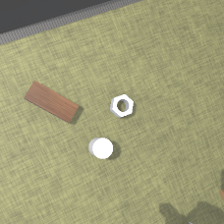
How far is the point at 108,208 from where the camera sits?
0.394m

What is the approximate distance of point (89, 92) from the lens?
0.401 metres

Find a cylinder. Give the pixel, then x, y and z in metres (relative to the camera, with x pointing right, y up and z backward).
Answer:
(100, 147), at (-0.016, -0.054, -0.364)

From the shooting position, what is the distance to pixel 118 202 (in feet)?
1.308

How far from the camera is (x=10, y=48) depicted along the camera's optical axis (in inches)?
14.78

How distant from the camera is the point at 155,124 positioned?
42.6 cm

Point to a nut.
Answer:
[127, 102]

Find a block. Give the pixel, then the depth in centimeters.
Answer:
(51, 101), 36.7 centimeters

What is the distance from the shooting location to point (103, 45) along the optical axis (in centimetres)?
41.2
